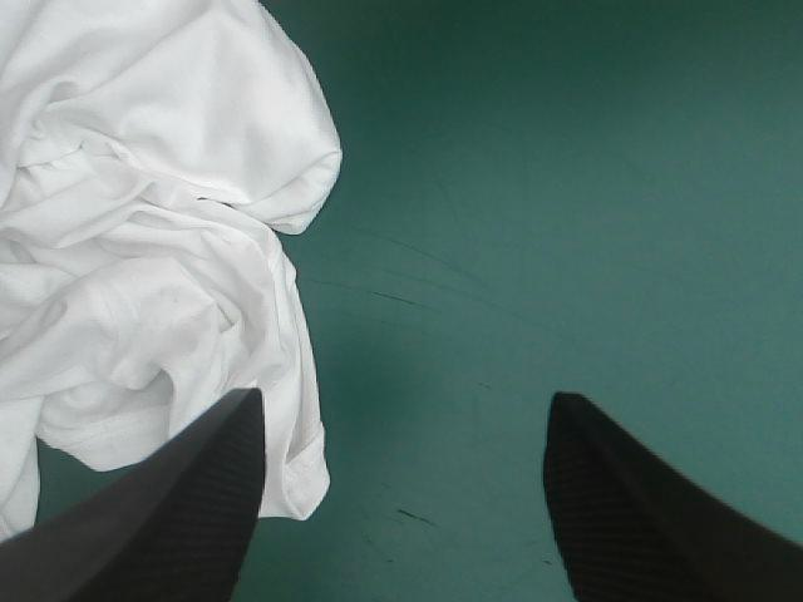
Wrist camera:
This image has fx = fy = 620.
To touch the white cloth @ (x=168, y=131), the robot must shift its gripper 4.2 inches left, 1.3 inches up and 7.3 inches forward.
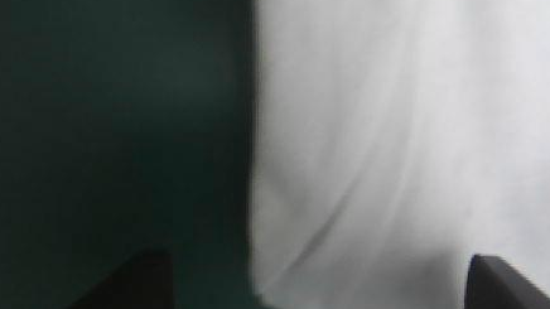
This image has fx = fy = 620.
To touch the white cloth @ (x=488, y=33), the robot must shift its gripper 1.3 inches right, 1.9 inches up and 0.7 inches forward.
